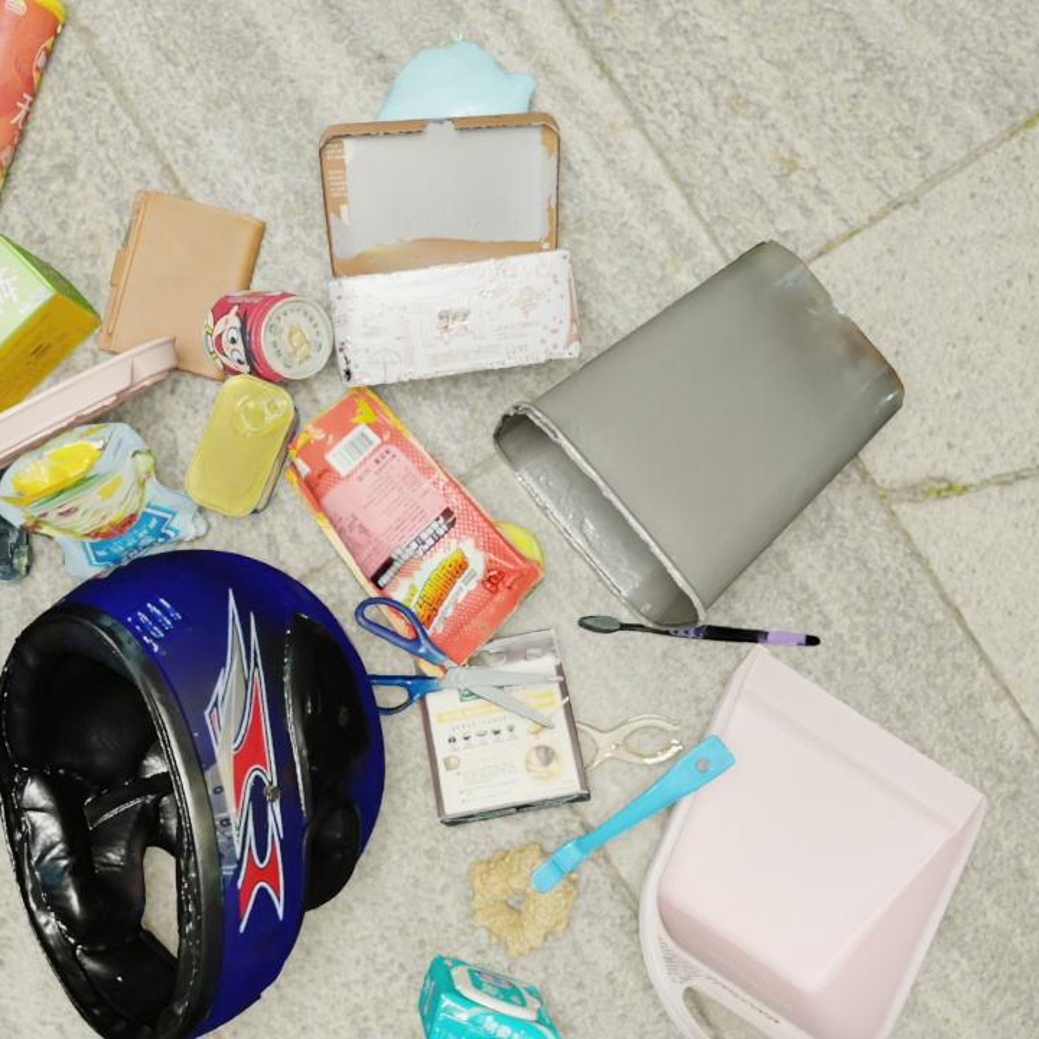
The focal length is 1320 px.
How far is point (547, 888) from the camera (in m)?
0.951
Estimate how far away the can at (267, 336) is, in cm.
99.2
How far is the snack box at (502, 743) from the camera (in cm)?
99.8
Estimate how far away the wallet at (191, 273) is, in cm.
103.5
